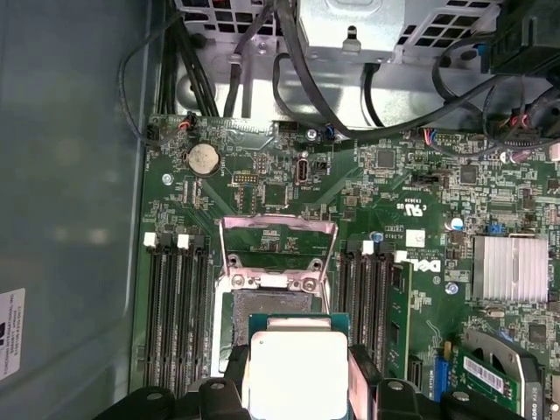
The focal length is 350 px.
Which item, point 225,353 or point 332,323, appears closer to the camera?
point 332,323

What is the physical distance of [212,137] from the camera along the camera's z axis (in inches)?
9.24

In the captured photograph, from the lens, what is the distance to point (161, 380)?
22.4cm

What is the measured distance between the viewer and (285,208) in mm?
234

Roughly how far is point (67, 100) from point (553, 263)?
1.004 ft

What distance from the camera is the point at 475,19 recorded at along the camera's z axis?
21.4cm

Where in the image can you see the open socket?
(270, 308)

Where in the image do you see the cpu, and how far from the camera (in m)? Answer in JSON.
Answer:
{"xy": [294, 370], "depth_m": 0.149}

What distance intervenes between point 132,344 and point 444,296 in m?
0.210

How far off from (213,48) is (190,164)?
9.4cm

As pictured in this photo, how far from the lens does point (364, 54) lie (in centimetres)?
16.1

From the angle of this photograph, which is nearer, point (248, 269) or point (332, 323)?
point (332, 323)

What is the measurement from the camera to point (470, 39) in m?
0.228

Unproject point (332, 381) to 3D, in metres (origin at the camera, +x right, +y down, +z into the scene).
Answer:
(0.023, 0.072, 0.149)

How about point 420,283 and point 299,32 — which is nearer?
point 299,32

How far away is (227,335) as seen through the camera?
227 millimetres

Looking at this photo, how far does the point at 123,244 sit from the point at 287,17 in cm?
15.8

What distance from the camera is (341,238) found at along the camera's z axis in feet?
0.767

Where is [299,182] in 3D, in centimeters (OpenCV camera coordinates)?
(1.4, -2.2, 23.4)
